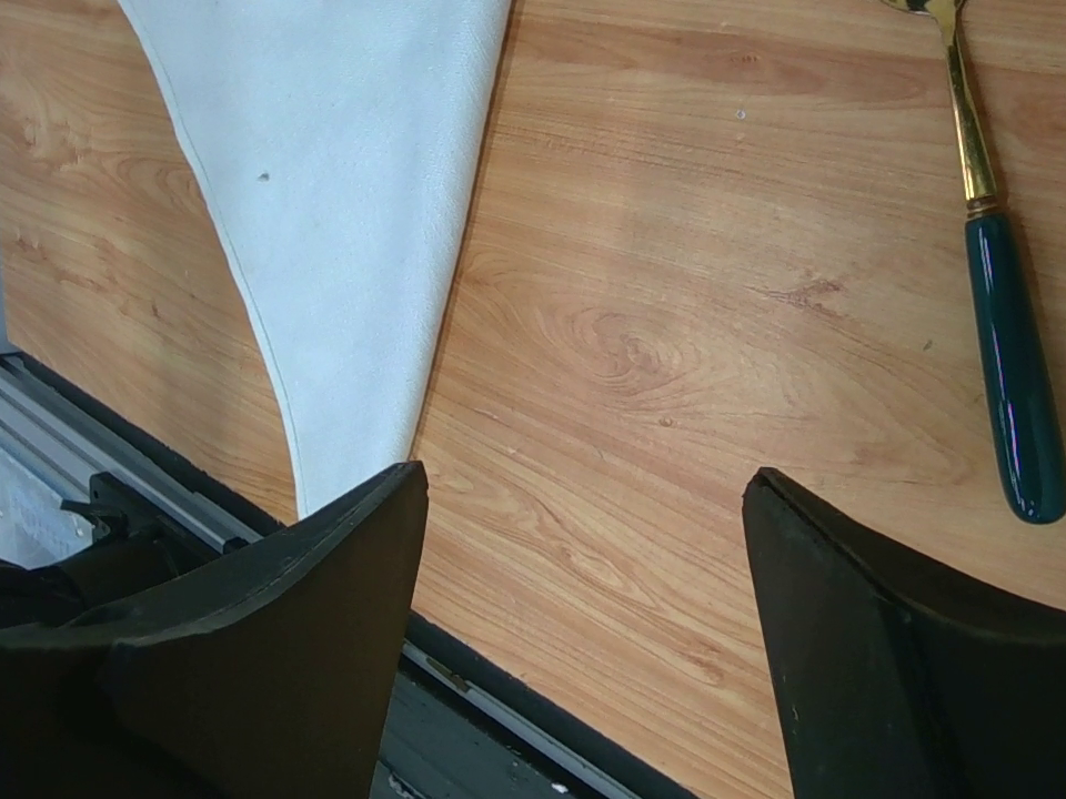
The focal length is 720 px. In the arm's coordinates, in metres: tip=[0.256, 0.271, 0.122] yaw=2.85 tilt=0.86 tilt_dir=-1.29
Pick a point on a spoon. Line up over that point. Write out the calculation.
Spoon: pixel (1014, 350)
Spot straight below the gripper: (758, 395)
Offset right in the picture: about 0.073 m
Offset up in the picture: about 0.021 m
Picture right, in the arm's axes = (cos(yaw), sin(yaw)) = (cos(2.85), sin(2.85)) = (-0.958, 0.287)
Picture up, in the arm's axes = (-sin(yaw), cos(yaw)) = (-0.287, -0.958)
Move = offset right * picture right + offset up * picture up = 0.073 * (-0.958, 0.287) + 0.021 * (-0.287, -0.958) = (-0.076, 0.001) m
New position = tip + move = (0.256, 0.271) + (-0.076, 0.001) = (0.180, 0.272) m
Distance to move = sqrt((-0.076)^2 + 0.001^2) = 0.076 m
Already lined up (within 0.02 m)? 0.076 >= 0.02, so no
